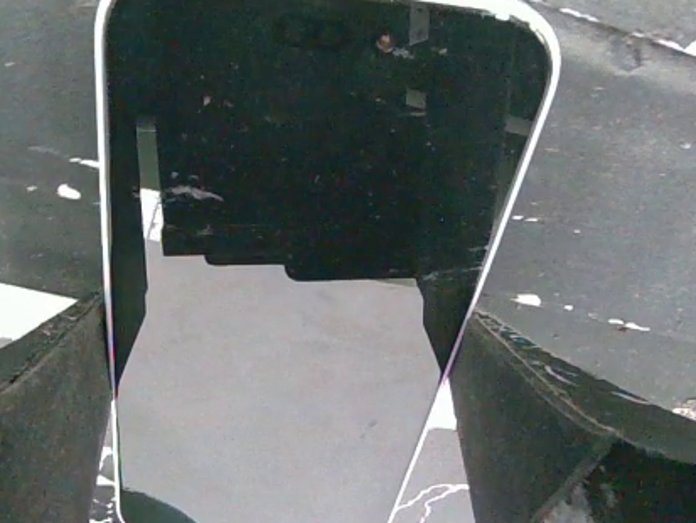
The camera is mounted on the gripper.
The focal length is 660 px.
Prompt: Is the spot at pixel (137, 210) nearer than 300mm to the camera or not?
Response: Yes.

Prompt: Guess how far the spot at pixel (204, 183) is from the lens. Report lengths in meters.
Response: 0.112m.

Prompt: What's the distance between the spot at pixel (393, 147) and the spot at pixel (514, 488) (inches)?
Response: 2.3in.

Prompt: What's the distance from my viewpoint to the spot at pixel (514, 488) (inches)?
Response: 4.3in.

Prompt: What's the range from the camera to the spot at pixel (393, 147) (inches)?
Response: 4.4in.

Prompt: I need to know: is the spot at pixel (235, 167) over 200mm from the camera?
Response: No.

